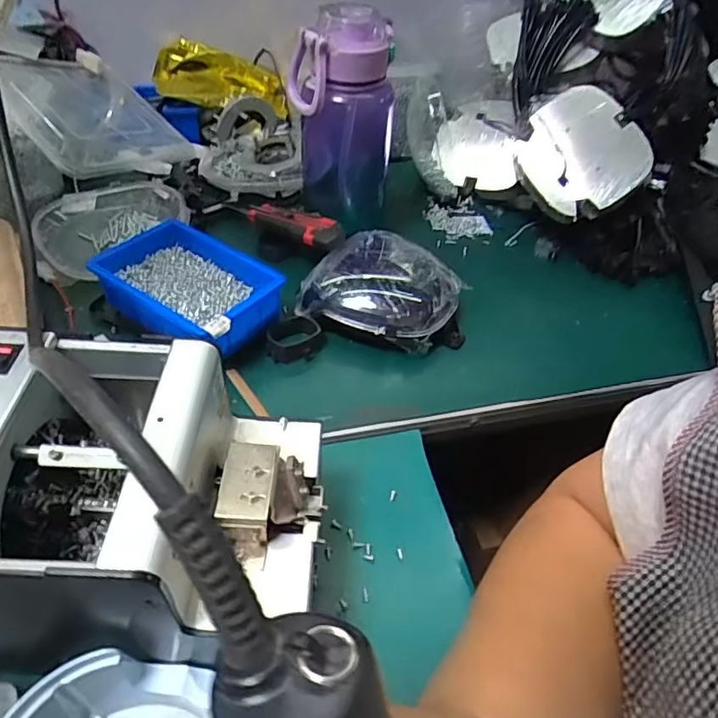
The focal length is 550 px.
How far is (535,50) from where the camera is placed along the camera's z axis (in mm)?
614

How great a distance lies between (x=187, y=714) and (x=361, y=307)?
333 mm

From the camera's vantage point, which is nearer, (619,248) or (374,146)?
(619,248)

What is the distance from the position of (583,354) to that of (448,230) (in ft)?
0.704

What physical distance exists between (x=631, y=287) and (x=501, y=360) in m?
0.183

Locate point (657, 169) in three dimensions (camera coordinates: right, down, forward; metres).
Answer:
(0.326, -0.207, 0.603)

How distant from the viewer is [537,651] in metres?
0.258

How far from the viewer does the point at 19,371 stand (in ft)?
0.870

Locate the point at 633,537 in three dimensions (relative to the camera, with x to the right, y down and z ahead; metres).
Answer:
(0.156, 0.101, 0.313)

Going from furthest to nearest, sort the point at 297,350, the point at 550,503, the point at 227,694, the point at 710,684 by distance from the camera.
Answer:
the point at 297,350 > the point at 550,503 > the point at 710,684 > the point at 227,694

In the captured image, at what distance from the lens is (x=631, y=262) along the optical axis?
0.599 m

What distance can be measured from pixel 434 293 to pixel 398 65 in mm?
378

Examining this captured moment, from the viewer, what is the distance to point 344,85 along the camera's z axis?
49.0 cm

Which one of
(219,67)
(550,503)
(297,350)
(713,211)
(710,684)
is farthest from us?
(219,67)

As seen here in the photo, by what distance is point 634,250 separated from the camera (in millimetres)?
601

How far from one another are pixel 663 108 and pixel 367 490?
498 mm

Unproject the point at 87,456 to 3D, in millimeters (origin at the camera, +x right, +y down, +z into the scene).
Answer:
(-126, 45, 256)

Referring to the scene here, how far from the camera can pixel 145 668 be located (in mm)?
274

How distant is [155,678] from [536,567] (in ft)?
0.680

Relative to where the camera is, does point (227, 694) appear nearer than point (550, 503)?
Yes

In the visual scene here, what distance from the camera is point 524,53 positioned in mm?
615

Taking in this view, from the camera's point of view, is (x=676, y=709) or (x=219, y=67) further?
(x=219, y=67)

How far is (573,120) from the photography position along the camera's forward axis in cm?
58.1
